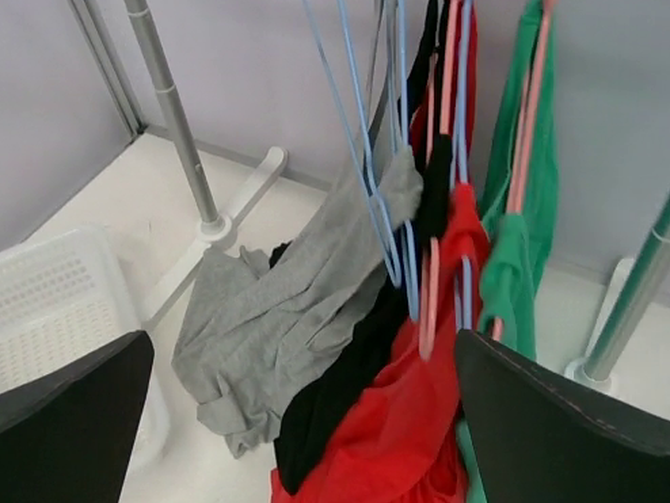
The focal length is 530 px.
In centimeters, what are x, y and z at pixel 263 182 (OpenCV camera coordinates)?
(-11.1, -10.6, 82.2)

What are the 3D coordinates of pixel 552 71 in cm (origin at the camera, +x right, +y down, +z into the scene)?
(18.7, -15.5, 47.6)

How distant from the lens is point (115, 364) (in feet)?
0.393

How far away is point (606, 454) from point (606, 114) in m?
0.568

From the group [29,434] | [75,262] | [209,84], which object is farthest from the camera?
[209,84]

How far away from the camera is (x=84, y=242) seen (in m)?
0.668

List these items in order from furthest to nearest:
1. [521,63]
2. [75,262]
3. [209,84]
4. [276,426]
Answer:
[209,84] → [75,262] → [276,426] → [521,63]

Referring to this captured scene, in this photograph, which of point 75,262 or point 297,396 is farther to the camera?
point 75,262

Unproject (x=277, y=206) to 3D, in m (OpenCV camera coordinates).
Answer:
(-0.089, -0.067, 0.811)

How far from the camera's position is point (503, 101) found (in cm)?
48.7

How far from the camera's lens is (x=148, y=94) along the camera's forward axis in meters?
0.923

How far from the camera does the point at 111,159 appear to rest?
0.957 metres

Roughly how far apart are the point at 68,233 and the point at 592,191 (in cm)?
64.0

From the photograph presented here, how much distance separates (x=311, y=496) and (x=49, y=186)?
70.0 centimetres

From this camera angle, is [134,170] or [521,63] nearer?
[521,63]

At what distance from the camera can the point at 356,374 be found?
1.668 feet

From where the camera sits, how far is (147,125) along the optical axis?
0.992 m

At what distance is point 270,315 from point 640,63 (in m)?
0.444

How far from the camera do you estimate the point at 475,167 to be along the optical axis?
67.5 centimetres

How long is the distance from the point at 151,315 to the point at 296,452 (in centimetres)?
28.7

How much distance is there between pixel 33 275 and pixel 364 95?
0.486 meters

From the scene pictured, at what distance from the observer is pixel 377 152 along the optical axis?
506 mm

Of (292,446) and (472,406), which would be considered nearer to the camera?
(472,406)
